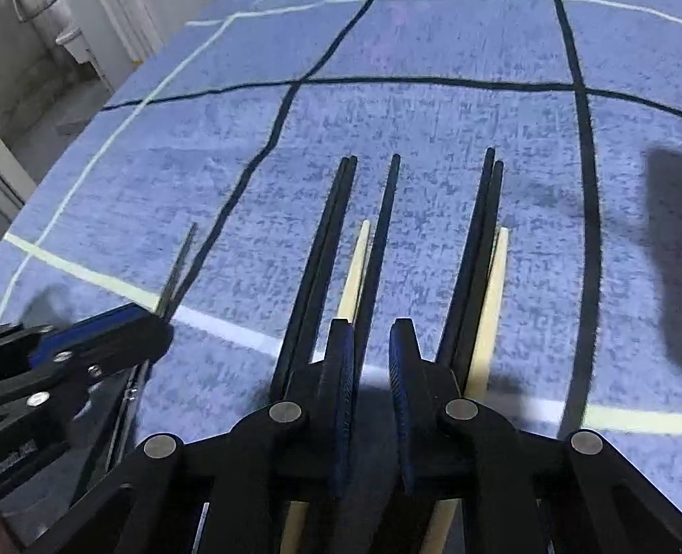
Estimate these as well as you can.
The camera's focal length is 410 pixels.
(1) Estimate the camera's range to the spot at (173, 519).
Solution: 0.056 m
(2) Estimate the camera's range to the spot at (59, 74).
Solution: 2.588 m
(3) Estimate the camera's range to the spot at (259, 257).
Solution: 0.170 m
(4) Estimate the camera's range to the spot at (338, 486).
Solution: 0.066 m
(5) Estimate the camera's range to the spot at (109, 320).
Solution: 0.147 m
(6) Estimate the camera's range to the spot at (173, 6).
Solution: 0.941 m
